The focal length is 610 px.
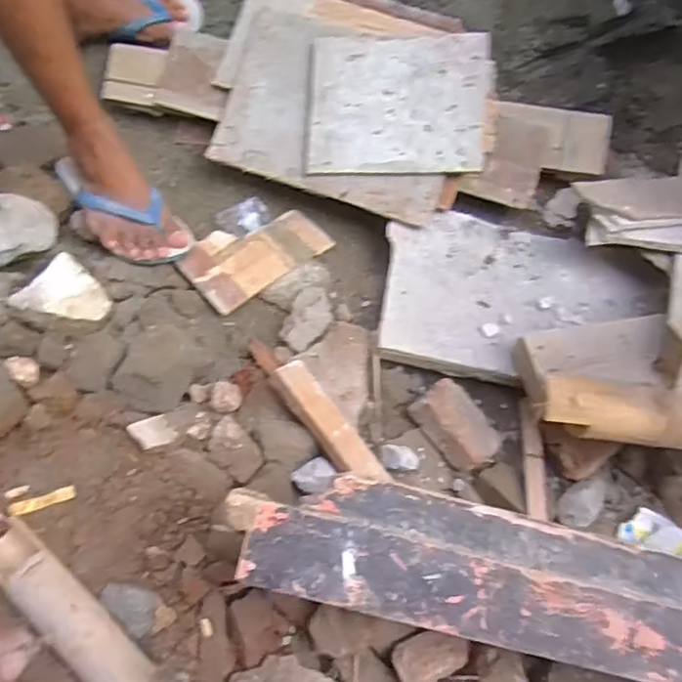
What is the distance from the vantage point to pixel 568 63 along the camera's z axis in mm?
1016

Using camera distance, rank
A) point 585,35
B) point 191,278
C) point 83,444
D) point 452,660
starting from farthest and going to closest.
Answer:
1. point 585,35
2. point 191,278
3. point 83,444
4. point 452,660

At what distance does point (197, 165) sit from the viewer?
0.99m

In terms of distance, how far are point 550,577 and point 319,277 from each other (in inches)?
19.59

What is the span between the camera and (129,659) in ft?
1.63

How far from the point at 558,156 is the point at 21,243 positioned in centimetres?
76.3

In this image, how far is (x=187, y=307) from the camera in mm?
821

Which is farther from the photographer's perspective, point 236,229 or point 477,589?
point 236,229

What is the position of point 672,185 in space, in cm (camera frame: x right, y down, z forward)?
(48.0, -22.6, 87.7)

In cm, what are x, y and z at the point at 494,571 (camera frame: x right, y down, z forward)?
(12.7, 19.1, 50.1)

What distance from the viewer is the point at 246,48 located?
3.103 feet

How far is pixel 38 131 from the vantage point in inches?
40.42

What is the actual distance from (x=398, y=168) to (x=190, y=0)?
1.869 feet

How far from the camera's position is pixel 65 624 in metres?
0.51

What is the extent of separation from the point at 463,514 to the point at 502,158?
59.1cm

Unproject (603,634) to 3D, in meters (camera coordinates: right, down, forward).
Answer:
(0.217, 0.243, 0.500)

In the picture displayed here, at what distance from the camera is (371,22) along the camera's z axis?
91.9 cm

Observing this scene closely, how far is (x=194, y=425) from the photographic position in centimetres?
71.8

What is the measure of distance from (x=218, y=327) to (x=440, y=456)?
1.104 ft

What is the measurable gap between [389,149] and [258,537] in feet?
1.91

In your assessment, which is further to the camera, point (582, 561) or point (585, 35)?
point (585, 35)

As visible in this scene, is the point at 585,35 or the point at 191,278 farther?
the point at 585,35

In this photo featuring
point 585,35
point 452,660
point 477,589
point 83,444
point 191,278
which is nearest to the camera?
point 477,589
